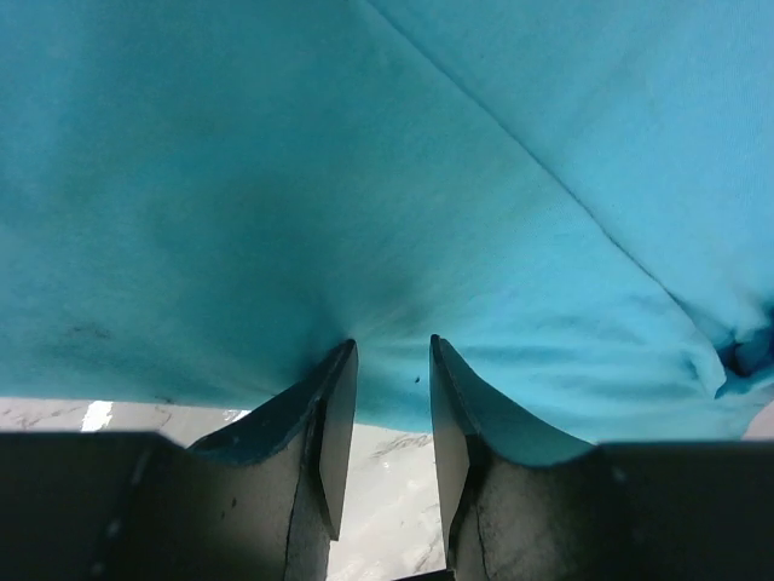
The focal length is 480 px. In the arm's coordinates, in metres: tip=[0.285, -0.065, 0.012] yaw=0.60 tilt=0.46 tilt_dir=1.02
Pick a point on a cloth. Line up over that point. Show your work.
Cloth: at (246, 187)
Going straight down, the gripper lands at: (382, 342)
Offset right in the picture: about -0.031 m
Offset up in the picture: about 0.063 m
Picture right, in the arm's axes = (cos(yaw), sin(yaw)) = (cos(0.60), sin(0.60)) = (0.825, 0.565)
Picture up, in the arm's axes = (-sin(yaw), cos(yaw)) = (-0.565, 0.825)
Move = offset right * picture right + offset up * picture up = -0.031 * (0.825, 0.565) + 0.063 * (-0.565, 0.825) = (-0.061, 0.034) m
New position = tip + move = (0.285, -0.065) + (-0.061, 0.034) = (0.224, -0.031) m
Distance to move = sqrt((-0.061)^2 + 0.034^2) = 0.070 m
Lined up to begin with (within 0.02 m)? 0.070 >= 0.02, so no
